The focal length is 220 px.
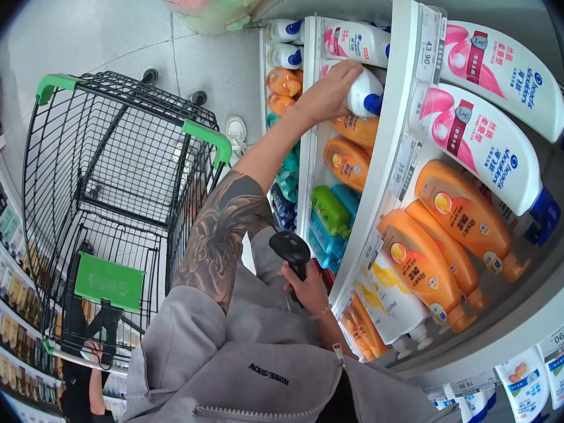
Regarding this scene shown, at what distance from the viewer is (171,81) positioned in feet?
2.485

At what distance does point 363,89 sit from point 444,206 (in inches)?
9.65

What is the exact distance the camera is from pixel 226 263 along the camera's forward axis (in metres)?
0.233

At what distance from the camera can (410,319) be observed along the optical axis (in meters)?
0.327

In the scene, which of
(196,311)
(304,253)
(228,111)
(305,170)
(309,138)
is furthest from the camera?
(228,111)

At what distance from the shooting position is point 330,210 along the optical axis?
2.094ft

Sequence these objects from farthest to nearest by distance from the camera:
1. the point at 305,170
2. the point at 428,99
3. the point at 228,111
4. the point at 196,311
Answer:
the point at 228,111 → the point at 305,170 → the point at 428,99 → the point at 196,311

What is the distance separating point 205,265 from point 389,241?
31.4cm

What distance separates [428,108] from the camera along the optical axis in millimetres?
202

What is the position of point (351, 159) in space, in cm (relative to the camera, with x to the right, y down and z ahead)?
(17.7, -13.5, 53.2)

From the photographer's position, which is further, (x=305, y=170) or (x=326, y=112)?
(x=305, y=170)

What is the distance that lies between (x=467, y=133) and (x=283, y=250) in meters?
0.377

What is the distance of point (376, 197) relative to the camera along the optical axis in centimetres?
33.9

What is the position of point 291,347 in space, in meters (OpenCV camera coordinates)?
(0.011, 0.168, 0.233)

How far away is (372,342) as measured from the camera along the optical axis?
474 millimetres

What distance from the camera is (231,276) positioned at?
0.233 meters

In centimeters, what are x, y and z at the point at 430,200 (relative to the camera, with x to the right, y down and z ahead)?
(26.2, -2.0, 32.1)

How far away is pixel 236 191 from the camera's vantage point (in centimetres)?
26.9

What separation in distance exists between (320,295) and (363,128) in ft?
1.190

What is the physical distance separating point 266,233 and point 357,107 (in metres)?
0.444

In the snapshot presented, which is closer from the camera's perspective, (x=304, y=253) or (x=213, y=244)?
(x=213, y=244)

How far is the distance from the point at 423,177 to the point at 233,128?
0.859 meters

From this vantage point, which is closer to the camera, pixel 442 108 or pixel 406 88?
pixel 442 108
